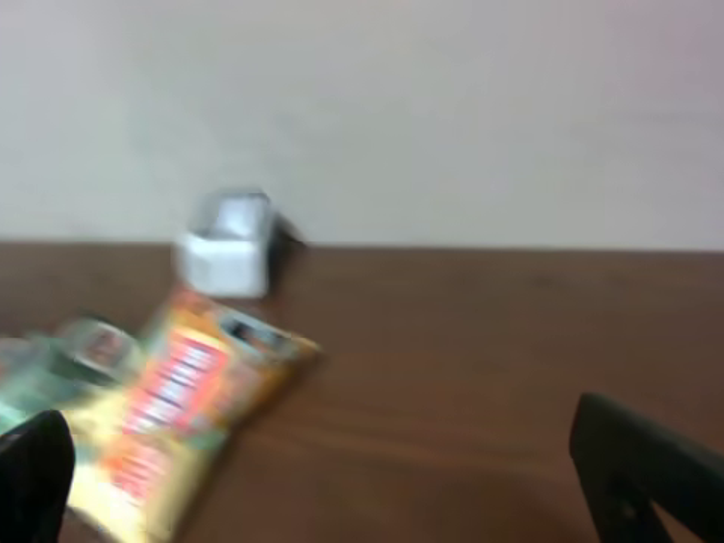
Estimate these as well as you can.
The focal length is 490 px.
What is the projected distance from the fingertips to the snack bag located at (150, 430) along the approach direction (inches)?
6.5
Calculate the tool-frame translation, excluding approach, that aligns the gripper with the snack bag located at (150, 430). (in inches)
left by 4.0, down by 5.8
